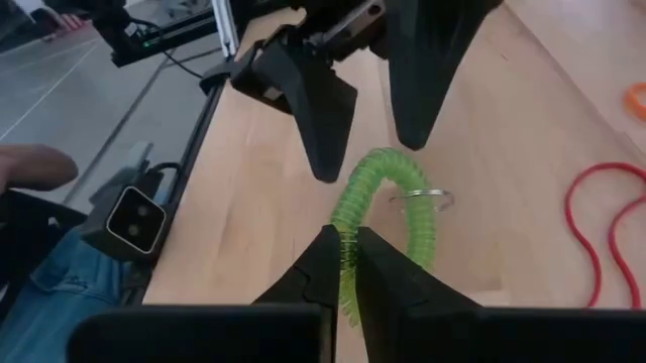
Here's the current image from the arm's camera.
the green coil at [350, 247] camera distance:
0.10 m
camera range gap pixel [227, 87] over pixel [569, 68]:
0.17 m
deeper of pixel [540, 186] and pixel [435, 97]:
Pixel [540, 186]
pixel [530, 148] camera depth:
0.22 m
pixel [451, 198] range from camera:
0.21 m
